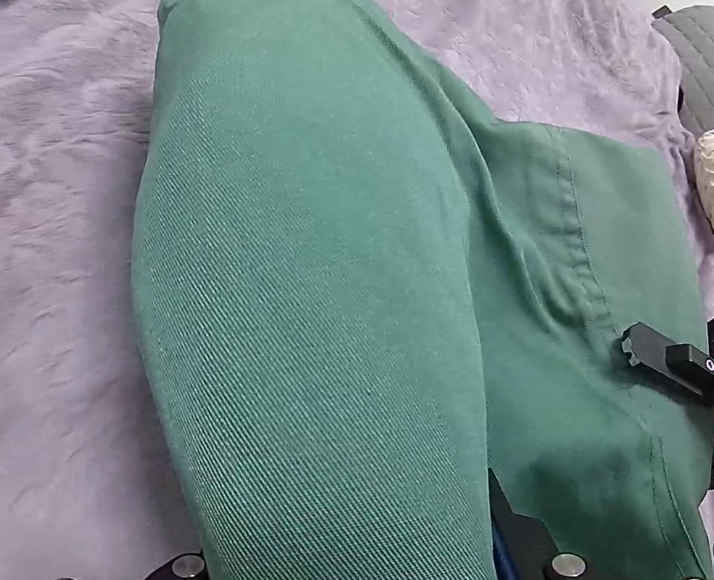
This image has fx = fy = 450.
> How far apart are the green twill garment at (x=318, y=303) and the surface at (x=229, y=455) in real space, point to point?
Approximately 0.033 m.
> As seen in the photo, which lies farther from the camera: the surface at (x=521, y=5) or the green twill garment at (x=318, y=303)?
the surface at (x=521, y=5)
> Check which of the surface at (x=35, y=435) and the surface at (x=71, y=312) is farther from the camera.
That's the surface at (x=71, y=312).
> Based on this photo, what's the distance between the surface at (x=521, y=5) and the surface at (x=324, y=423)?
Best guess: 0.672 m.
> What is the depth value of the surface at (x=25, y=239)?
Looks like 0.167 m.
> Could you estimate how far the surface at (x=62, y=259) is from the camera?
It's roughly 0.178 m from the lens.
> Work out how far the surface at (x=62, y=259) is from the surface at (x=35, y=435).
Estimated: 0.081 m.
